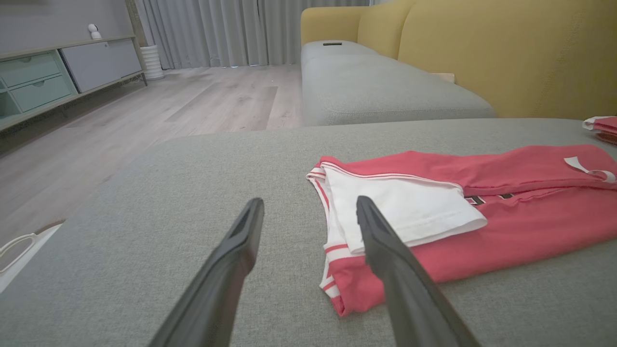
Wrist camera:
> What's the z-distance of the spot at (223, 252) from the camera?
Somewhere near 3.0 inches.
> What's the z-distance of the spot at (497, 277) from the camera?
Somewhere near 7.8 inches.
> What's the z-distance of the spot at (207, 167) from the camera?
Somewhere near 14.0 inches.
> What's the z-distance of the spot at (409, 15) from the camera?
Somewhere near 53.4 inches.
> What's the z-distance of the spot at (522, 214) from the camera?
Somewhere near 9.2 inches.
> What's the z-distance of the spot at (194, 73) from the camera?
Somewhere near 125.0 inches.
